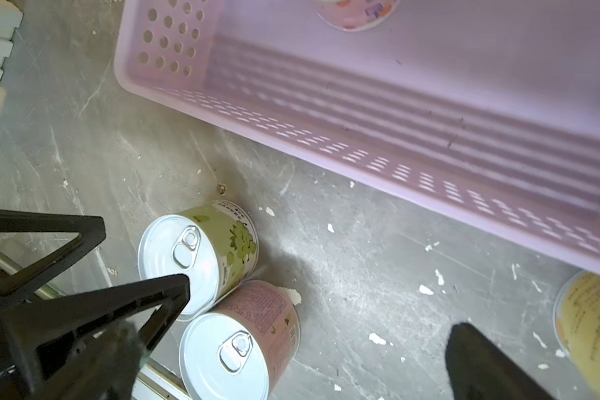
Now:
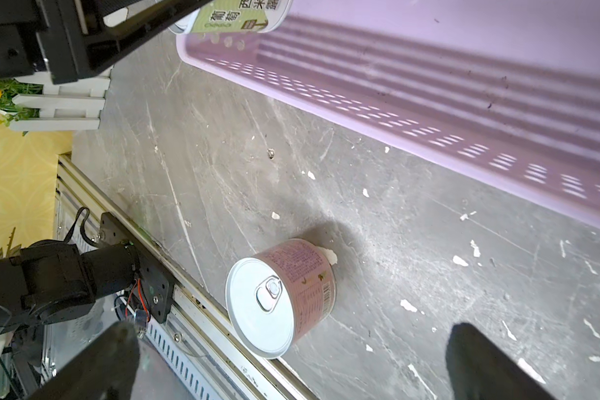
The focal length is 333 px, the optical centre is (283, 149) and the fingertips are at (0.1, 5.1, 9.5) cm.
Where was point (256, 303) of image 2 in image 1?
[220, 365]
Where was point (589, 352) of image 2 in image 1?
[538, 361]
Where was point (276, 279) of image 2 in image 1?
[245, 334]
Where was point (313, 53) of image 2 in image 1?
[271, 85]
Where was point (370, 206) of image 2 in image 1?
[336, 241]
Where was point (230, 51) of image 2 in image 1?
[174, 77]
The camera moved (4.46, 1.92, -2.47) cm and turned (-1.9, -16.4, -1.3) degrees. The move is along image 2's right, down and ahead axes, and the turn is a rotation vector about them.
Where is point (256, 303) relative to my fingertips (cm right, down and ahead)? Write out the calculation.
In image 1: (220, 365)
Lens distortion: small
With the camera's turn undone = (220, 365) rotated by (1.9, 16.4, 1.3) degrees = (312, 346)
Disparity in x = 312 - 256 = 56 px
Pixels from centre = 312 - 283 = 29 px
Depth = (focal length × move right - pixels from centre × move ahead) / disparity = (333 × 4.46 - 29 × (-2.47)) / 56 = (1485.18 - (-71.63)) / 56 = 1556.81 / 56 = 27.8 cm
Right of the camera ≈ -2.3 cm
Down from the camera ≈ 12.1 cm
Offset = (right, down, depth) - fingertips = (-2.3, 12.1, 27.8) - (0.1, 5.1, 9.5) = (-2.4, 7.0, 18.3) cm
Between the fingers? no
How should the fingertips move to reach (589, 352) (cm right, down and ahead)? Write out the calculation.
In image 1: (538, 361)
Lens distortion: small
With the camera's turn undone = (538, 361) rotated by (1.9, 16.4, 1.3) degrees = (720, 422)
Disparity in x = 720 - 589 = 131 px
Pixels from centre = 720 - 283 = 437 px
Depth = (focal length × move right - pixels from centre × move ahead) / disparity = (333 × 4.46 - 437 × (-2.47)) / 131 = (1485.18 - (-1079.39)) / 131 = 2564.57 / 131 = 19.6 cm
Right of the camera ≈ 18.1 cm
Down from the camera ≈ 11.2 cm
Offset = (right, down, depth) - fingertips = (18.1, 11.2, 19.6) - (0.1, 5.1, 9.5) = (18.0, 6.1, 10.1) cm
Between the fingers? no
